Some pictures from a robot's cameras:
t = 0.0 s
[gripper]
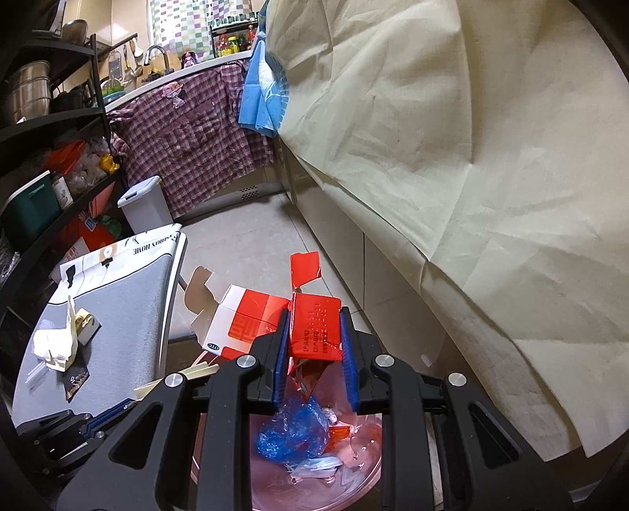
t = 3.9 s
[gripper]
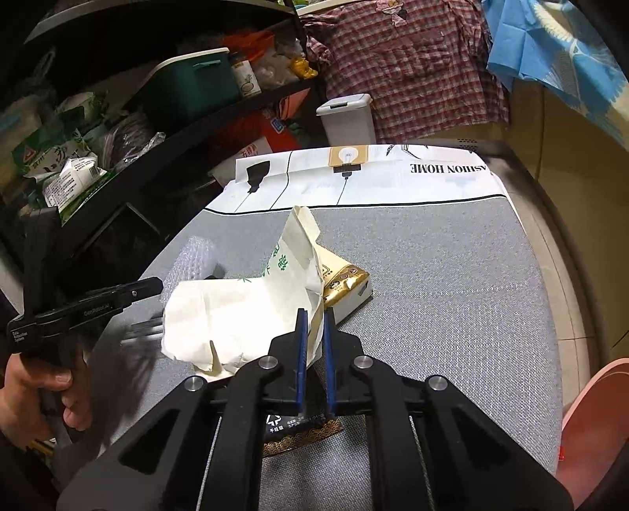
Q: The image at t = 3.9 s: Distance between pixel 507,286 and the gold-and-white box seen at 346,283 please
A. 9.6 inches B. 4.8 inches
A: B
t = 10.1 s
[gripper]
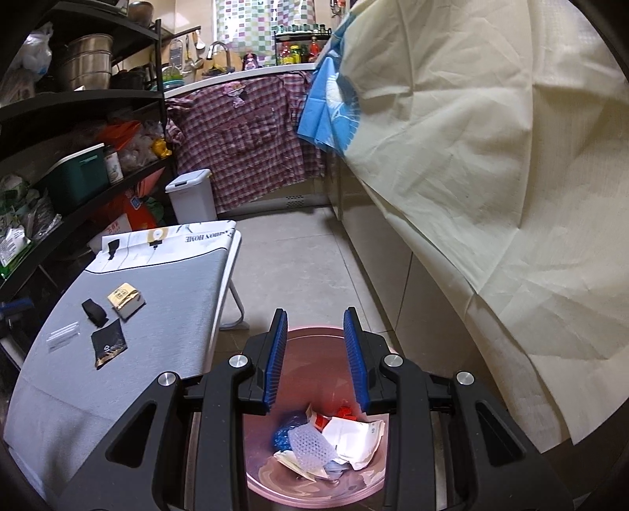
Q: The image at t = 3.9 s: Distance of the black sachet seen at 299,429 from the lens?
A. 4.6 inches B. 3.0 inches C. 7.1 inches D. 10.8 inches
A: A
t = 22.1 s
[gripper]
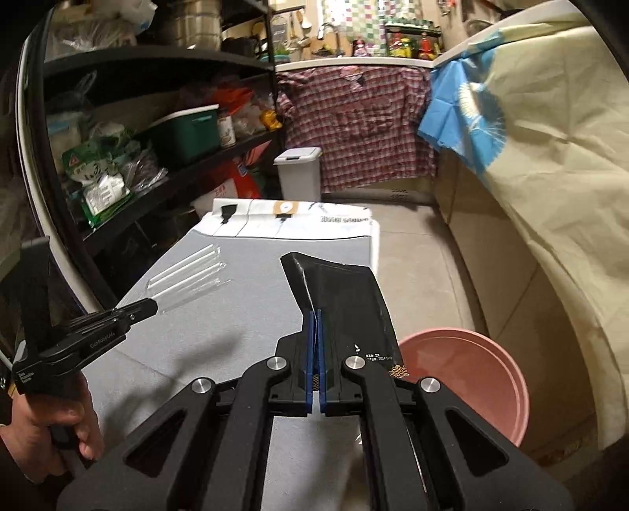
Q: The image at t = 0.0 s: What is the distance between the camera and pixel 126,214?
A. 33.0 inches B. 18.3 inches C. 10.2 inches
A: A
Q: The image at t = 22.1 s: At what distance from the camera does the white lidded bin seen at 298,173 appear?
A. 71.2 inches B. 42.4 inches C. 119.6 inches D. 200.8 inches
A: B
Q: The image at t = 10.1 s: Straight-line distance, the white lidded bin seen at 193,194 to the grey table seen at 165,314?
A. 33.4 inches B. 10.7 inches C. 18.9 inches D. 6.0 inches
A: A
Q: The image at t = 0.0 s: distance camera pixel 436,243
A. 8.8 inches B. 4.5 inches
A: B
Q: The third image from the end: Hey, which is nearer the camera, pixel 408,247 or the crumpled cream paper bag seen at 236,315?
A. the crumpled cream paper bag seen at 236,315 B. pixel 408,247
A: A
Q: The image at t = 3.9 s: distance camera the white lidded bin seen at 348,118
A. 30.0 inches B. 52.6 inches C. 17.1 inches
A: A
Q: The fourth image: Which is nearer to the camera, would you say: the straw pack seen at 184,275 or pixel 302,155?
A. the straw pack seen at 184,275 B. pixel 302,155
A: A
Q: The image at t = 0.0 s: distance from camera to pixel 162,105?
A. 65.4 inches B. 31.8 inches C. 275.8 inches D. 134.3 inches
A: B
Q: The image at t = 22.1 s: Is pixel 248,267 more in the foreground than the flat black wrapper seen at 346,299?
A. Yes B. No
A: B
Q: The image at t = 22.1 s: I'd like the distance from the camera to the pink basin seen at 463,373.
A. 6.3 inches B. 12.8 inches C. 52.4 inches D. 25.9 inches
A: B
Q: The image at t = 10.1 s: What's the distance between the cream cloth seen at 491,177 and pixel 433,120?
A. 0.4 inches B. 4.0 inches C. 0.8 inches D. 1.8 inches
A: B
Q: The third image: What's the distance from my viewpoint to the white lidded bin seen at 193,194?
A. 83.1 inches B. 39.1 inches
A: B
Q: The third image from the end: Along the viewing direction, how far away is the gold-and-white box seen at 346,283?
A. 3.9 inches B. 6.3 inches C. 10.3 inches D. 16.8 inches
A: B
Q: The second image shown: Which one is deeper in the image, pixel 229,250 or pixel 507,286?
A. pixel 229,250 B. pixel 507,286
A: A
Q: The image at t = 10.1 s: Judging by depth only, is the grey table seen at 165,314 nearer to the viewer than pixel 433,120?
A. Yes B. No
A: B
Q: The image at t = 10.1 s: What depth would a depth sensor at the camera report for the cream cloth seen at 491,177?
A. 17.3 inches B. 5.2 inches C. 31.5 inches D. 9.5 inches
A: B
